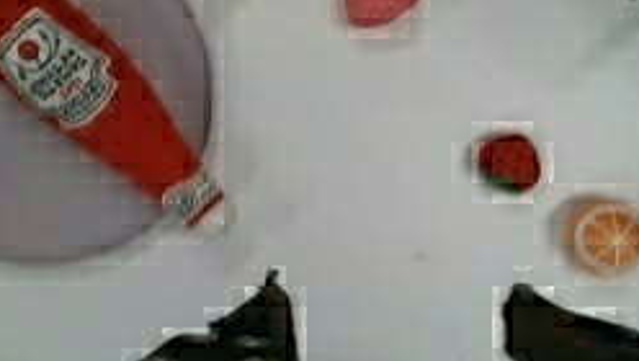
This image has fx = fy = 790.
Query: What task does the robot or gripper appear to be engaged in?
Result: Picking up or sorting food items
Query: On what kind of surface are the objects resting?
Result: A plain white surface
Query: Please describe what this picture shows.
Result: A dark two-fingered gripper is positioned above a white surface holding a red ketchup bottle on a greyish plate, two strawberries and an orange citrus piece.
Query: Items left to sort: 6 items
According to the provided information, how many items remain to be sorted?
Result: There are 6 items left to sort.
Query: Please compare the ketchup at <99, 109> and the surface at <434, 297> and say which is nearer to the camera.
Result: ketchup at <99, 109>
